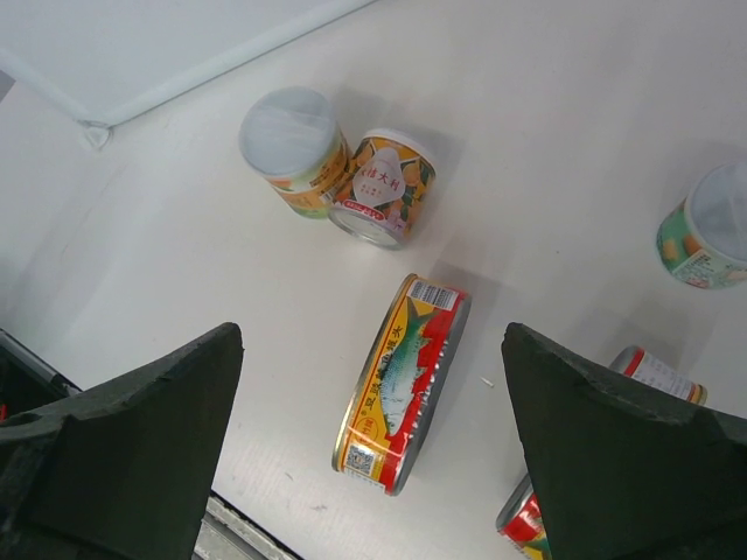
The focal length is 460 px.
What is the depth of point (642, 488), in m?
0.070
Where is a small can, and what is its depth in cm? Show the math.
Position in the image: (292, 140)
Edges: (268, 182), (334, 116)
Span in the image = √((334 - 268)² + (182 - 116)²) = 93 px
Actual span ≈ 6.8 cm
Depth = focal length × actual span / span in the image = 460 × 6.8 / 93 = 33.6 cm
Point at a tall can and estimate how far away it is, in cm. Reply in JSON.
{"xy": [702, 238], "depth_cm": 27.0}
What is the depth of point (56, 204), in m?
0.482
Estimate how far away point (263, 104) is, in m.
0.347
